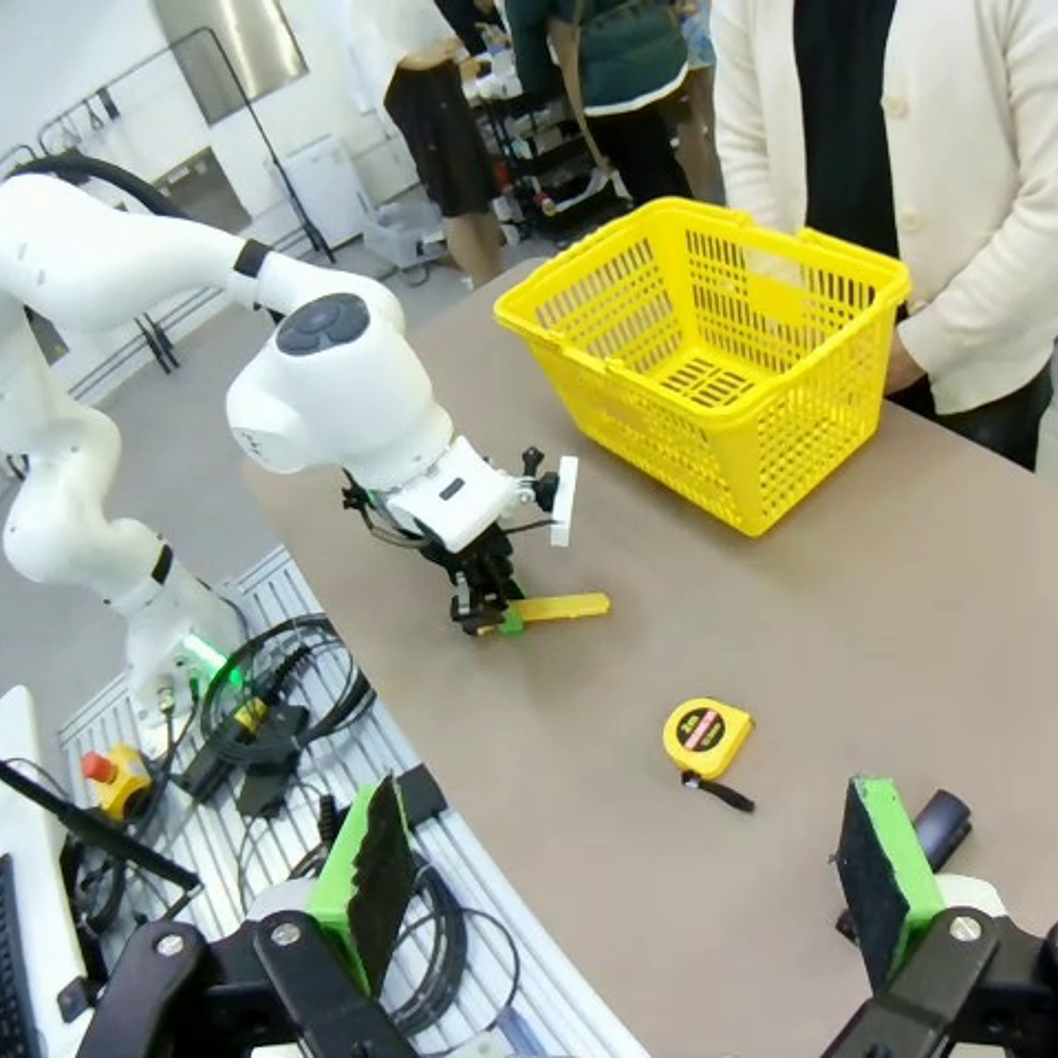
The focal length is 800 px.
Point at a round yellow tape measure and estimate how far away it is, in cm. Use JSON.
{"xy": [706, 732], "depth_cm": 60.5}
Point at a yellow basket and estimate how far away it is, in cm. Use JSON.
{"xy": [715, 347], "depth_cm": 92.7}
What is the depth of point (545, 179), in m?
3.198
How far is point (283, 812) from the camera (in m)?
0.857
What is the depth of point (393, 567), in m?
0.860
